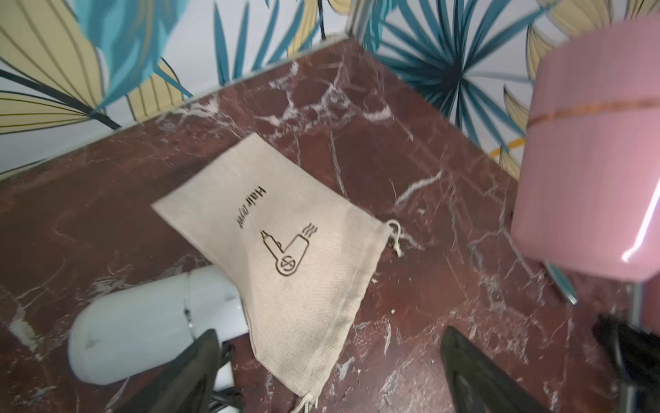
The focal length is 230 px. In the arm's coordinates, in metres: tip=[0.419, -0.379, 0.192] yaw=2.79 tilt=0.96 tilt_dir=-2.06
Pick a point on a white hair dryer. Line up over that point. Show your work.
White hair dryer: at (153, 321)
Where the gripper would land: (298, 334)
Gap right in the picture ≈ -0.118 m
Gap up in the picture ≈ 0.009 m
Picture right, in the arm's axes = (cos(yaw), sin(yaw)) = (cos(2.79), sin(2.79)) = (-0.939, 0.344)
Picture up, in the arm's axes = (-sin(yaw), cos(yaw)) = (-0.344, -0.939)
Move = gap right · picture right + gap up · picture up = -0.118 · (-0.939, 0.344) + 0.009 · (-0.344, -0.939) = (0.108, -0.049) m
Target = tip + move = (0.419, -0.379) + (0.108, -0.049) = (0.527, -0.428) m
Length of the move = √(0.108² + (-0.049)²) = 0.119 m
Lined up to begin with (within 0.02 m)? 0.119 ≥ 0.02, so no
